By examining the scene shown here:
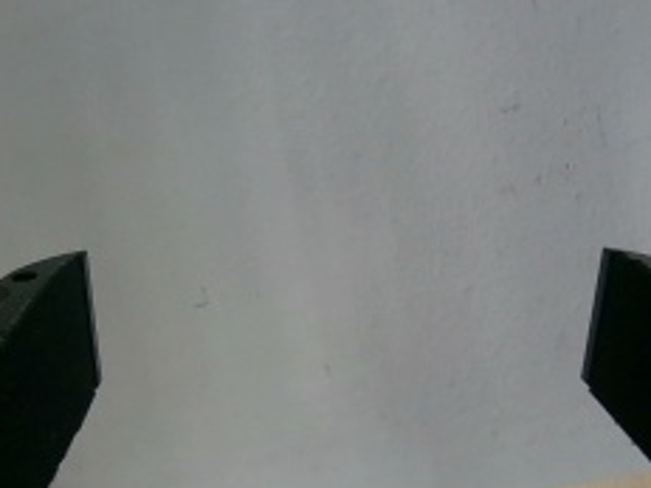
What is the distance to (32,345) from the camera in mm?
77

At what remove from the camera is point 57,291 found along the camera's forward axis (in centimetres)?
8.7

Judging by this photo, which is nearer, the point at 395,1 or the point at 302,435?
the point at 395,1

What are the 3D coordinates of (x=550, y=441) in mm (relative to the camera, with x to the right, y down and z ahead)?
(84, 74, 237)

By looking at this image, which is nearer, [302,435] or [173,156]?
[173,156]

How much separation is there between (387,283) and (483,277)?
34 millimetres

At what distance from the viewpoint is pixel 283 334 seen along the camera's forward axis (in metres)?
0.232

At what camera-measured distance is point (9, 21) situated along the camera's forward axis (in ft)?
0.694

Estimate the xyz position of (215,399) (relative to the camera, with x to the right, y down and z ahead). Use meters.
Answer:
(-0.043, 0.061, 0.238)

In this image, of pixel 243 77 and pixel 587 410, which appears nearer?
pixel 243 77

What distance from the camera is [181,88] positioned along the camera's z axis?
0.215 m

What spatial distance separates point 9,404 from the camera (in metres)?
0.070

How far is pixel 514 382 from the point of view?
233 millimetres

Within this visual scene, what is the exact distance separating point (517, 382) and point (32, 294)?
19.3cm

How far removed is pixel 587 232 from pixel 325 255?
0.092 metres

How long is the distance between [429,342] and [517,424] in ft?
0.151

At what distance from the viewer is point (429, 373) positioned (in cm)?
23.3

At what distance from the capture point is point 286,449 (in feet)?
0.790

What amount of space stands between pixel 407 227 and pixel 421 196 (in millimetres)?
12

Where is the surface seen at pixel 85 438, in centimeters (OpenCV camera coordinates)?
(-9.8, 8.0, 24.3)

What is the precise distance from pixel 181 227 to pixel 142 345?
0.165 feet
